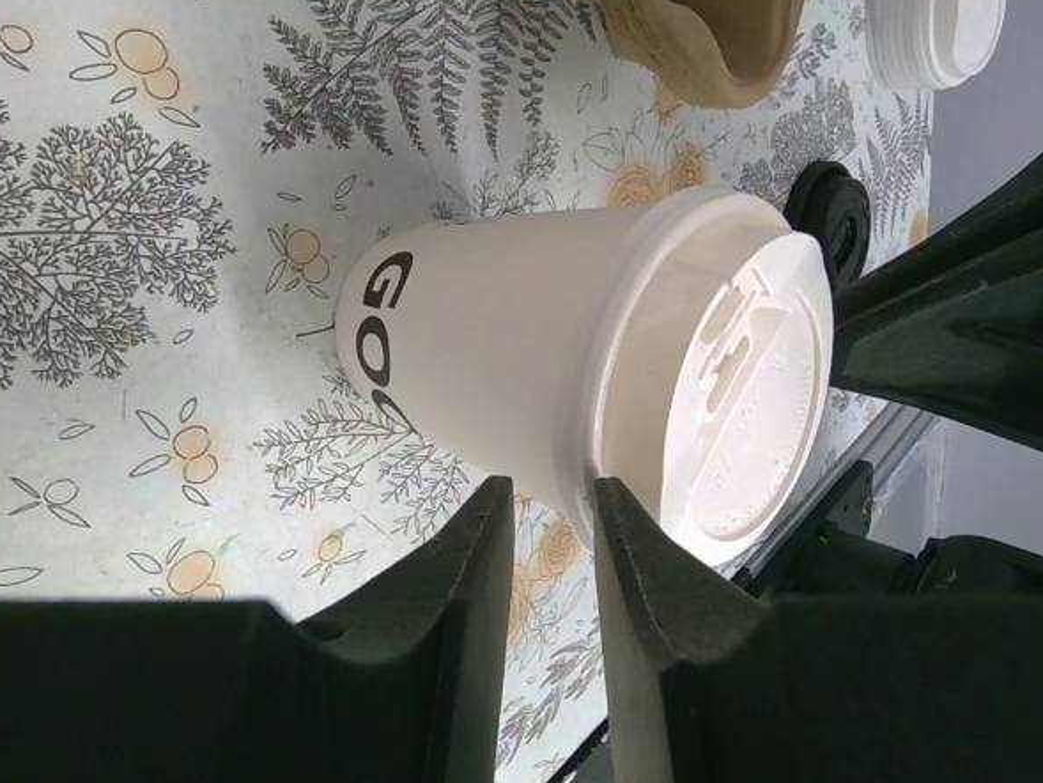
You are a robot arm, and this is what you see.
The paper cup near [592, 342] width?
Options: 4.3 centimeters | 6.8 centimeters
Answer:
6.8 centimeters
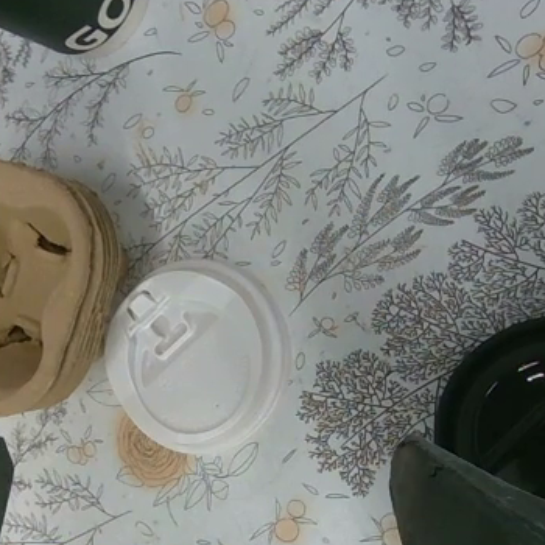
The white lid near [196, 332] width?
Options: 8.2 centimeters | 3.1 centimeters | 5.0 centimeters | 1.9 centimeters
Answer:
8.2 centimeters
